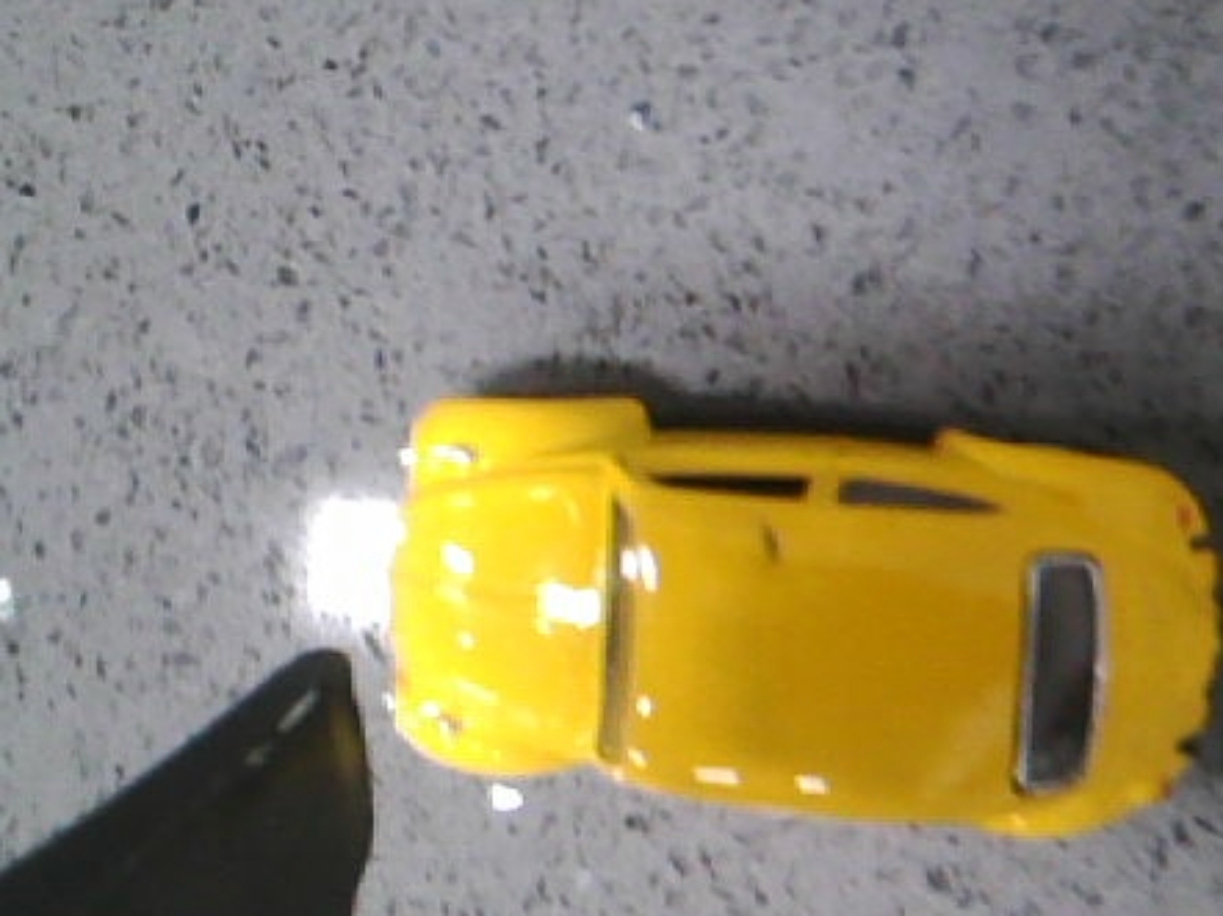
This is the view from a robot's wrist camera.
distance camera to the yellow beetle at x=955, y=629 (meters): 0.148
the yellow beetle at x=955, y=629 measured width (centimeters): 4.3
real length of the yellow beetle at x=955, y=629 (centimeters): 10.1
